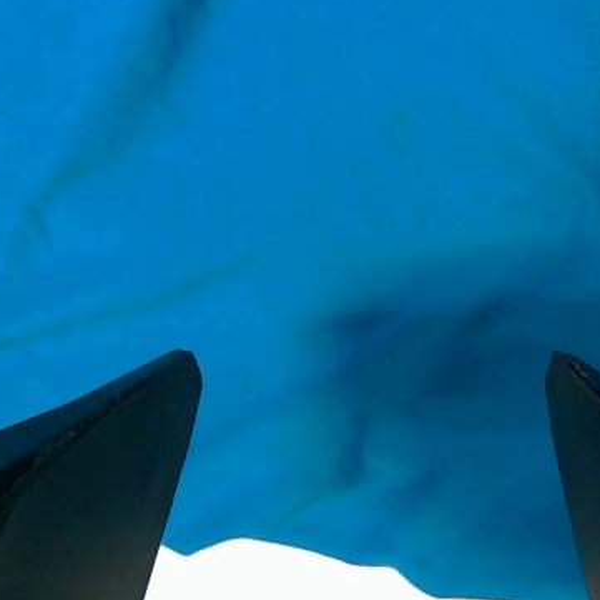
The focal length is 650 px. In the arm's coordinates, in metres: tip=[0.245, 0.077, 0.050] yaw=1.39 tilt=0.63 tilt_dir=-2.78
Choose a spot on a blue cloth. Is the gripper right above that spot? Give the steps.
Blue cloth: pixel (356, 143)
Spot straight below the gripper: (424, 308)
Offset right in the picture: about -0.020 m
Offset up in the picture: about 0.045 m
Picture right, in the arm's axes = (cos(yaw), sin(yaw)) = (cos(1.39), sin(1.39)) = (0.180, 0.984)
Picture up, in the arm's axes = (-sin(yaw), cos(yaw)) = (-0.984, 0.180)
Move = offset right * picture right + offset up * picture up = -0.020 * (0.180, 0.984) + 0.045 * (-0.984, 0.180) = (-0.048, -0.012) m
Goal = tip + move = (0.245, 0.077) + (-0.048, -0.012) = (0.197, 0.065) m
Length of the move = sqrt((-0.048)^2 + (-0.012)^2) = 0.049 m
Lined up (within 0.02 m)? 0.049 >= 0.02, so no
